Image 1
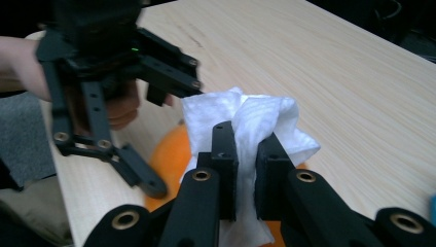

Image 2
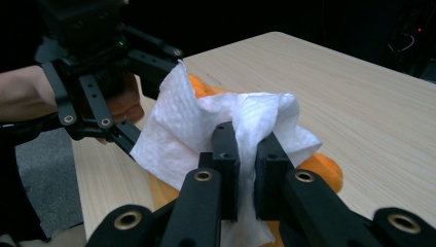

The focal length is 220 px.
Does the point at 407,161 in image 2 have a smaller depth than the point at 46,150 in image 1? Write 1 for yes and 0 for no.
1
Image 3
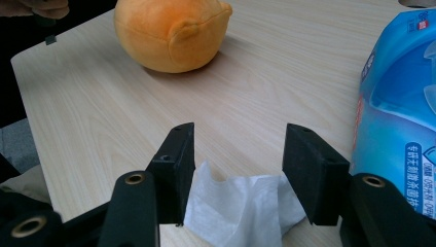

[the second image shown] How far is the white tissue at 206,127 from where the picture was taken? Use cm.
9.8
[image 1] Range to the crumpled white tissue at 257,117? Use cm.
8.8
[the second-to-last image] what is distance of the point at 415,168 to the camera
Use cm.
27.4
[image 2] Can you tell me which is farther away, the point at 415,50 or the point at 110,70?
point at 415,50
